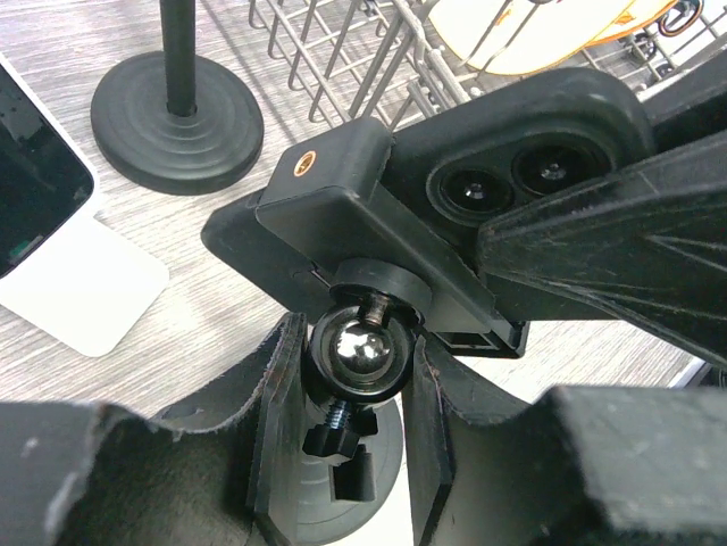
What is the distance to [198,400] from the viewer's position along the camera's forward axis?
7.9cm

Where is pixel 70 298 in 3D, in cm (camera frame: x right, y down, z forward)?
(-16.3, 1.3, 24.6)

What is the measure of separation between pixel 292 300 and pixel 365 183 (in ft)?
0.213

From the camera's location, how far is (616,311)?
4.00 inches

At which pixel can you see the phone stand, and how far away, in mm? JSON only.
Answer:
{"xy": [379, 282], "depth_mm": 109}

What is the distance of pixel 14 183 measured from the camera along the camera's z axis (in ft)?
0.620

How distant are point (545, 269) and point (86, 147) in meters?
0.300

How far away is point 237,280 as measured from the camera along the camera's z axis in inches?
11.36

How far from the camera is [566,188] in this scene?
9.1 cm

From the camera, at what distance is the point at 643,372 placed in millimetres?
377

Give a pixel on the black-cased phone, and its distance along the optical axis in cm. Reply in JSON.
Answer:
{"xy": [517, 170], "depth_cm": 9.1}

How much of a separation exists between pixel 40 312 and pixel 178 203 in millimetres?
102

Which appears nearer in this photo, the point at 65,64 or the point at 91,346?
the point at 91,346

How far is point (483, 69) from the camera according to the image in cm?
37.5

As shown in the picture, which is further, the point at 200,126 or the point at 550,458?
the point at 200,126

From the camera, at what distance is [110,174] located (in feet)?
0.936

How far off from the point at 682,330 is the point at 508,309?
0.148 feet

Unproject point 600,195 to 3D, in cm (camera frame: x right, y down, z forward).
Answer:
(4.4, -1.5, 8.3)

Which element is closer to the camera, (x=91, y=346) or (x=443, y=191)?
(x=443, y=191)
